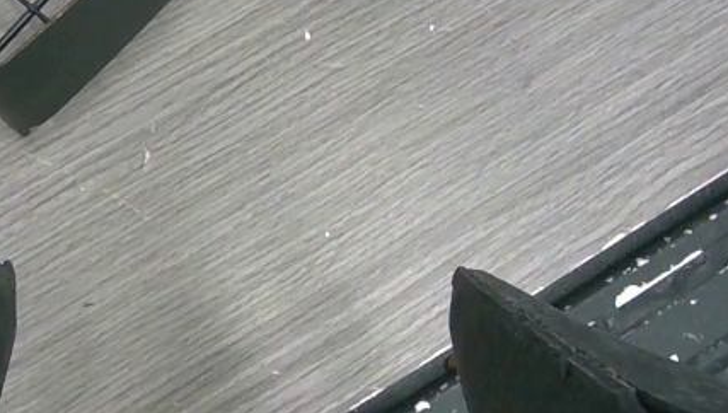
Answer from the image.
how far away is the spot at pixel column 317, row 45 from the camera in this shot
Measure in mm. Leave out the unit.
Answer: 287
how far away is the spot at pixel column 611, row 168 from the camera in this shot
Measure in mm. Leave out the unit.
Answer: 302
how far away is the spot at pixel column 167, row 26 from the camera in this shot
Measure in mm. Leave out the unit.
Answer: 275
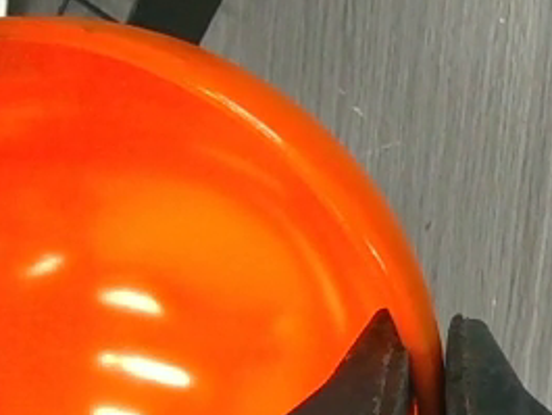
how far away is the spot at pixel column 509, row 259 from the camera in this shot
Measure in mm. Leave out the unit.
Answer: 361
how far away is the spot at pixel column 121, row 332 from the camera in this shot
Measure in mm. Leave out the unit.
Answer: 174
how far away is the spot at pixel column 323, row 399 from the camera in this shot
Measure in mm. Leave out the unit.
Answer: 100
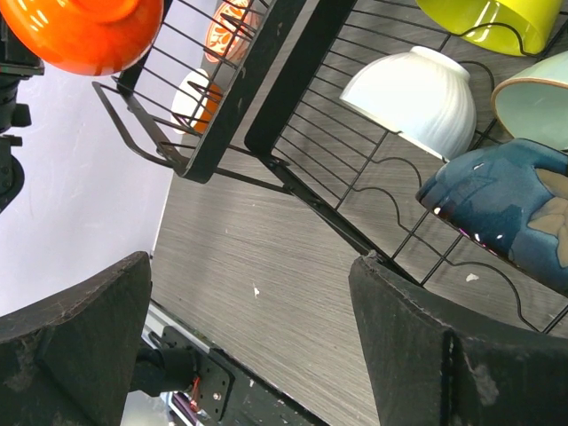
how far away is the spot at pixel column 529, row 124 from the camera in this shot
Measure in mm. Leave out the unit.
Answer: 293
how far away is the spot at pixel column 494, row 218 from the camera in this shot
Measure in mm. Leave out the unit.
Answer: 225
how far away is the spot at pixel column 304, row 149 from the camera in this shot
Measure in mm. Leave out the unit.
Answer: 515
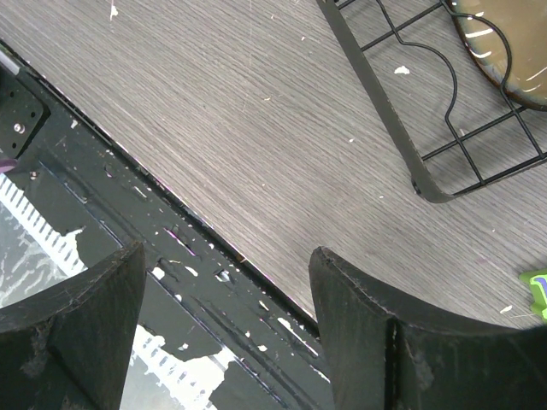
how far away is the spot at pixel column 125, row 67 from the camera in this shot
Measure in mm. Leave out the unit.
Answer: 350
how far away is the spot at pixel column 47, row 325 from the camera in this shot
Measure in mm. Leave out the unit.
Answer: 67
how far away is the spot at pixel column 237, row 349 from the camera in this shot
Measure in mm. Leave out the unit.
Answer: 308
